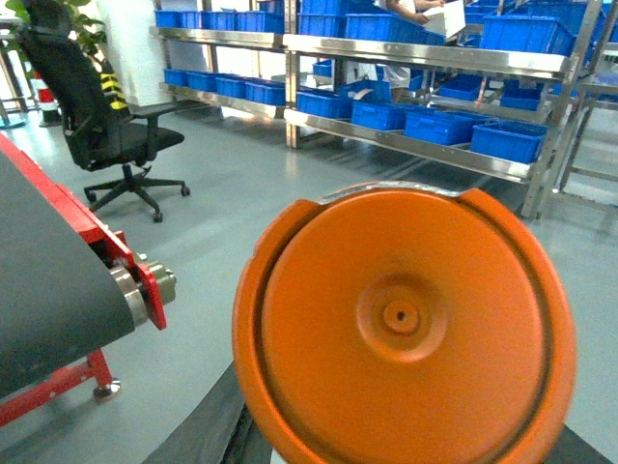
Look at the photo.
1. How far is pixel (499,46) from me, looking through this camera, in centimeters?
~200.8 centimeters
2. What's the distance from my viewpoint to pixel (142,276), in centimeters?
~50.9 centimeters
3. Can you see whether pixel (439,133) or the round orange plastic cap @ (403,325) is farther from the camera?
pixel (439,133)
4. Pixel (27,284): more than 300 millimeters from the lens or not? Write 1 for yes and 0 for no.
1
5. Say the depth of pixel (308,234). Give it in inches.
~2.9 inches
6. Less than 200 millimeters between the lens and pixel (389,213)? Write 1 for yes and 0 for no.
1
